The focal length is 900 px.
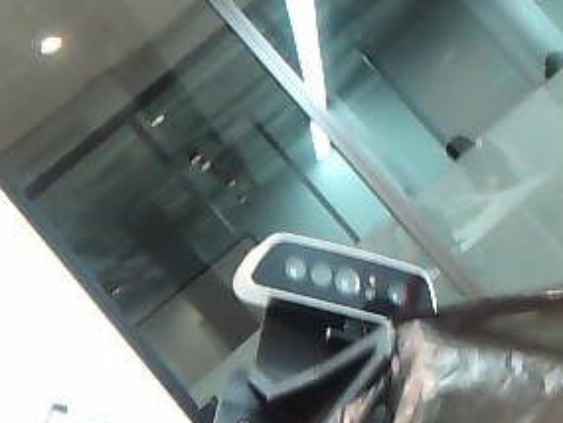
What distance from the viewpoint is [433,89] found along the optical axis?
320.1 centimetres

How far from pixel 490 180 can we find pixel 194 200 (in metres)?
1.181

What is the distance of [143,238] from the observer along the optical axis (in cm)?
348.3

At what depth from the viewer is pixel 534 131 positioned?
283.4cm

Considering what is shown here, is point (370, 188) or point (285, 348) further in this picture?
point (370, 188)

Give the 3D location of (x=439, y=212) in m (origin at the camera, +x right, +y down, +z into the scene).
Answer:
(0.506, 0.003, 2.850)

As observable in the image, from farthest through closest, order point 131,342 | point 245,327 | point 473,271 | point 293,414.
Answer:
point 245,327 → point 473,271 → point 131,342 → point 293,414

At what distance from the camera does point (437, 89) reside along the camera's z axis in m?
3.199

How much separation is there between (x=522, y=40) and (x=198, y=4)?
48.04 inches

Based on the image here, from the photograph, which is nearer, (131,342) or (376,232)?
(131,342)

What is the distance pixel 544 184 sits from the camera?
9.280 ft

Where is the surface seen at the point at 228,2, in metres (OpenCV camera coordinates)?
(-0.181, -0.710, 3.058)

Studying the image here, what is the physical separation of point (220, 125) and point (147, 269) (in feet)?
2.025

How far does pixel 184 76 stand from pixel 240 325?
980mm

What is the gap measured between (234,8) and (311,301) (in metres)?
2.820

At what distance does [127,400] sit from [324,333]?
72.1 centimetres

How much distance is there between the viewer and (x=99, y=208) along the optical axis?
3508mm

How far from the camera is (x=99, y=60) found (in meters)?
3.426

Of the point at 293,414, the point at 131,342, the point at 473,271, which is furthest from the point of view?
the point at 473,271

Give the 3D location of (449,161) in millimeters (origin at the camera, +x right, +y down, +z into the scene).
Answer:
(576, -173, 3046)

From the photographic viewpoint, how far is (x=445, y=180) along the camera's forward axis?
2854 millimetres

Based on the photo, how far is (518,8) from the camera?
10.466ft

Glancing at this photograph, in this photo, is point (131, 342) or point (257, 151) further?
point (257, 151)
